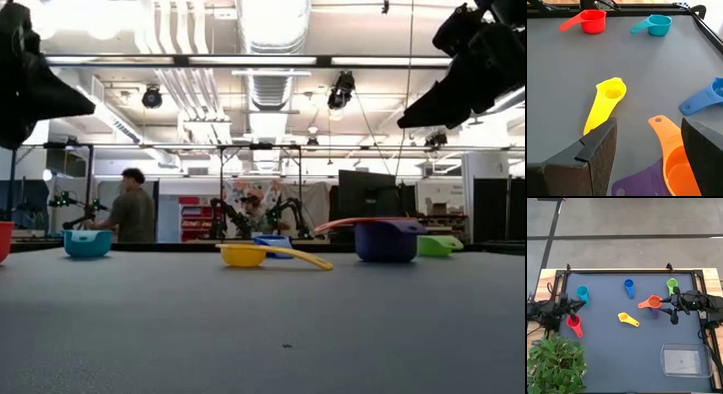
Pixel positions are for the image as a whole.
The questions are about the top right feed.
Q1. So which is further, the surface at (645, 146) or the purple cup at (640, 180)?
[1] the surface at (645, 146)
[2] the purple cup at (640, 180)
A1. [1] the surface at (645, 146)

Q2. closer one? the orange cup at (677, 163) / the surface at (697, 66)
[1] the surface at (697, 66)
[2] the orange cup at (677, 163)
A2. [2] the orange cup at (677, 163)

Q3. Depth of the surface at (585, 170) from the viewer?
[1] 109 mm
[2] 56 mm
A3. [2] 56 mm

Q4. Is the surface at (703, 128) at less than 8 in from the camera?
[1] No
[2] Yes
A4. [2] Yes

